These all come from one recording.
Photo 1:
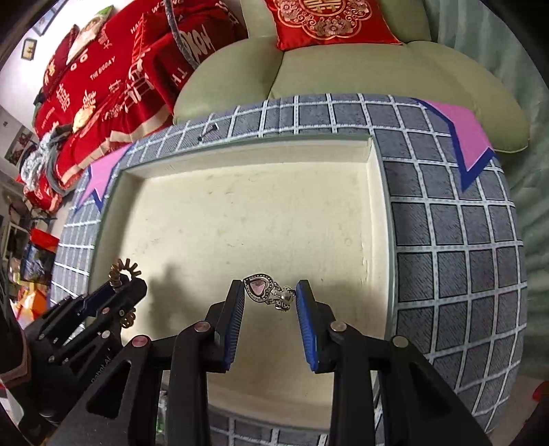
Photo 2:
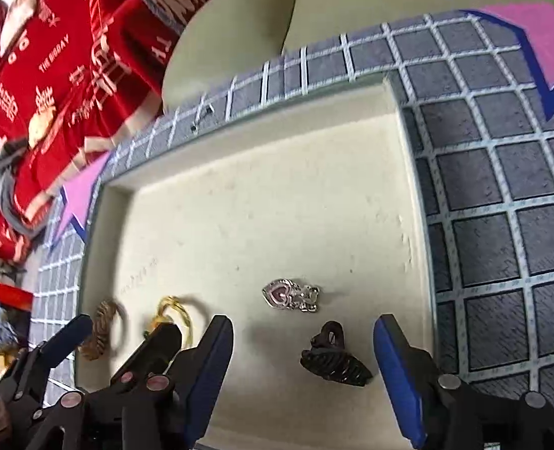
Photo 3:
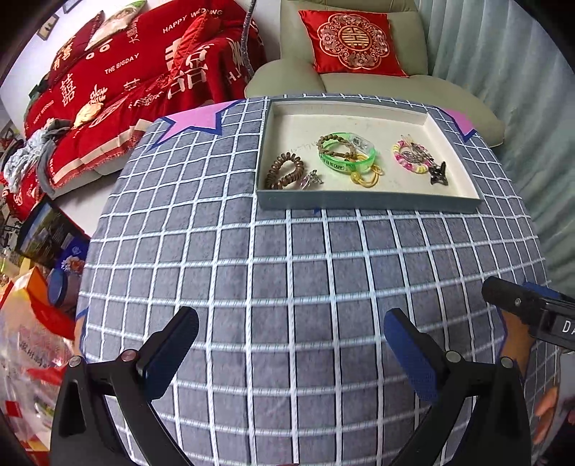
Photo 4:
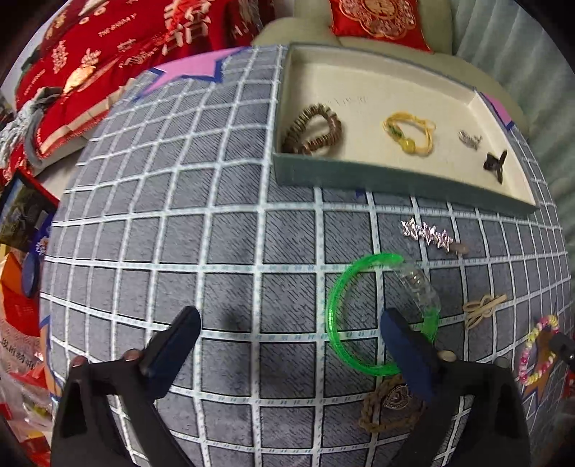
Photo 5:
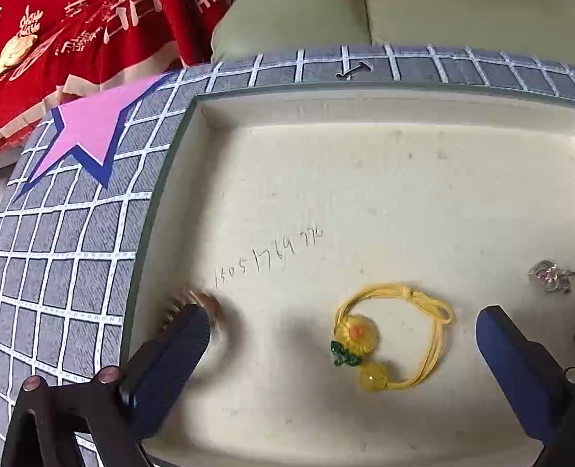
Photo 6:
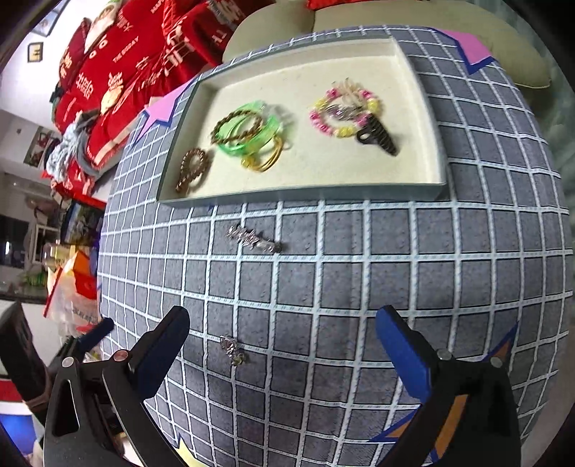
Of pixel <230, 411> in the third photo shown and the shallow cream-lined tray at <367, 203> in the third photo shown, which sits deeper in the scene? Of the two, pixel <230, 411> in the third photo shown and the shallow cream-lined tray at <367, 203> in the third photo shown, the farther is the shallow cream-lined tray at <367, 203> in the third photo shown.
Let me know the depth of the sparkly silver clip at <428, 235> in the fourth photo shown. The camera sees the sparkly silver clip at <428, 235> in the fourth photo shown at a depth of 141 millimeters.
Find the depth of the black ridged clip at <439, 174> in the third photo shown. Relative to the camera, the black ridged clip at <439, 174> in the third photo shown sits at a depth of 240 millimeters.
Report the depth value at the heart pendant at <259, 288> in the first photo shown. From where the picture was taken, the heart pendant at <259, 288> in the first photo shown is about 124 millimeters away.
